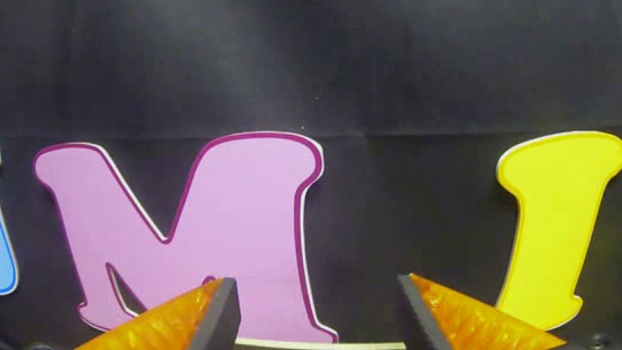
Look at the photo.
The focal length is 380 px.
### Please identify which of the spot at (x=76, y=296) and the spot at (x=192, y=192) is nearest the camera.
The spot at (x=192, y=192).

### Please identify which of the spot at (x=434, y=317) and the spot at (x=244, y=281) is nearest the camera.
The spot at (x=434, y=317).

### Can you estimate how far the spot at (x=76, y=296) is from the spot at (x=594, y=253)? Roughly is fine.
roughly 0.64 m

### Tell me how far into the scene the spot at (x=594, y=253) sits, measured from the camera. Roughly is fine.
Around 0.32 m.

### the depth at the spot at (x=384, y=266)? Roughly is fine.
Maybe 0.34 m.

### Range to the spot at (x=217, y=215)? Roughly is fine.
Around 0.34 m.

